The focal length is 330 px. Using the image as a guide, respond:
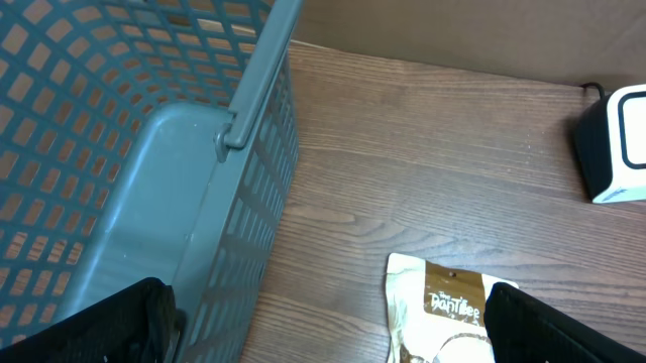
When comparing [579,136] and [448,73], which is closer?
[579,136]

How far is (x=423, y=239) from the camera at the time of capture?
417mm

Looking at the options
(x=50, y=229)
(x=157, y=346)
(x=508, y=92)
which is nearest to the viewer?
(x=157, y=346)

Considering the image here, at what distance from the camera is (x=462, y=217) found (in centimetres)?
42.1

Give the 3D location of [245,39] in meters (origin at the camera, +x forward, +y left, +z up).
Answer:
(0.307, 0.074, 0.134)

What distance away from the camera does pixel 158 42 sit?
34.7cm

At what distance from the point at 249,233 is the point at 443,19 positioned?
14.41 inches

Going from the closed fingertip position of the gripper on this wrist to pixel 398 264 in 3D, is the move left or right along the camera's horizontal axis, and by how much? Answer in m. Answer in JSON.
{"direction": "right", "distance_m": 0.089}

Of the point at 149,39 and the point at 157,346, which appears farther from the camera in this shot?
the point at 149,39

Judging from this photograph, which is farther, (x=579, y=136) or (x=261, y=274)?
(x=579, y=136)

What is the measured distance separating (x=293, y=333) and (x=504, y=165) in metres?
0.349

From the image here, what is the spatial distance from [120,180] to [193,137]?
0.110 meters

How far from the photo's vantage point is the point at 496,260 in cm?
40.1

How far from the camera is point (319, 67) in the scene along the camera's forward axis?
51.2 centimetres

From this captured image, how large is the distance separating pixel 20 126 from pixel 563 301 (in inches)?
23.10

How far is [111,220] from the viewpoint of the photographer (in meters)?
0.424

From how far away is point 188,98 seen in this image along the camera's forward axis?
463mm

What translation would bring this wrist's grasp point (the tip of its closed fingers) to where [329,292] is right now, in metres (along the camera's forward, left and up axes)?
(0.311, -0.007, -0.103)

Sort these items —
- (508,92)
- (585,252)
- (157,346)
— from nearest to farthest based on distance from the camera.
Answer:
(157,346)
(585,252)
(508,92)

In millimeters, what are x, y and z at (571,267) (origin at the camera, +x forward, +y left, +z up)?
(391, -298, -103)

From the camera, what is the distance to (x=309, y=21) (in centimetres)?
48.2

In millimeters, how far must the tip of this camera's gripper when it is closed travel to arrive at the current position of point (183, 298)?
85

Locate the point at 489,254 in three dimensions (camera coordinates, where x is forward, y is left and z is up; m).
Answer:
(0.404, -0.203, -0.089)

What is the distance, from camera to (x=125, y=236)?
420mm

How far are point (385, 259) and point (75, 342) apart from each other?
0.378m

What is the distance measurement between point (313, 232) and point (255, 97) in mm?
277

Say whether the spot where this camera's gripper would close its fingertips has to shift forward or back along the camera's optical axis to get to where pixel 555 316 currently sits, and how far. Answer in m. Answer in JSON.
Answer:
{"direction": "back", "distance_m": 0.023}
